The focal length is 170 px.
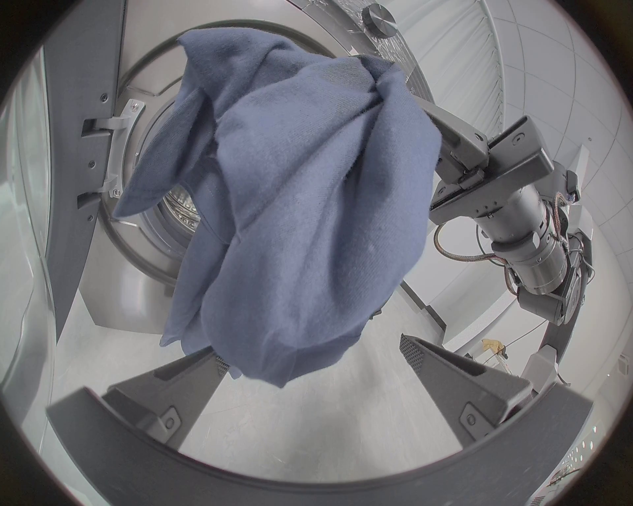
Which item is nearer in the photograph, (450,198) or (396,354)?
(450,198)

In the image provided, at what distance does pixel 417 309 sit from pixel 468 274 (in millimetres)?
880

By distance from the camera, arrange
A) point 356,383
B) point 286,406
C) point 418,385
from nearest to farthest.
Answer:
1. point 286,406
2. point 356,383
3. point 418,385

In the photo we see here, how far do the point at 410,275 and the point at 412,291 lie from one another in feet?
0.728

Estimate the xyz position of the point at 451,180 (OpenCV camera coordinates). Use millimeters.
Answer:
(104, -55, 103)

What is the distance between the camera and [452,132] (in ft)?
0.245

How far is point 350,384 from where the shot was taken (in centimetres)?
61.0

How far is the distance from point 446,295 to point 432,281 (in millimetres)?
339

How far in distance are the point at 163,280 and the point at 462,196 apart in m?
0.436

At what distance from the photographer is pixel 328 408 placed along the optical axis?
0.471m

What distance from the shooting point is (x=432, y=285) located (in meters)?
2.020

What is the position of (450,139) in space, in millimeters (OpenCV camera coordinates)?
(86, -73, 79)

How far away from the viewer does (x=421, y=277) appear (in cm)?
213.9

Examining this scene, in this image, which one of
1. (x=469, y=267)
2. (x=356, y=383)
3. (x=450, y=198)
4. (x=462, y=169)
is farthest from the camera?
(x=469, y=267)

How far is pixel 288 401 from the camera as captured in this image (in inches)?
16.95

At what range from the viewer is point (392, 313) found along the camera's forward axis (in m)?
1.457

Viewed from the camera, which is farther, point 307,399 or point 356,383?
point 356,383

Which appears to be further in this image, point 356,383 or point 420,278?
point 420,278

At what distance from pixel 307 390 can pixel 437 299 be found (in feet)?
7.865

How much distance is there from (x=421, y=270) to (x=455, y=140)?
2521mm

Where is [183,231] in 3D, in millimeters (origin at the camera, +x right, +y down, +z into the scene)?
(-259, -41, 281)

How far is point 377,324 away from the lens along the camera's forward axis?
1138 mm

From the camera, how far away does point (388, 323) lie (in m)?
1.250
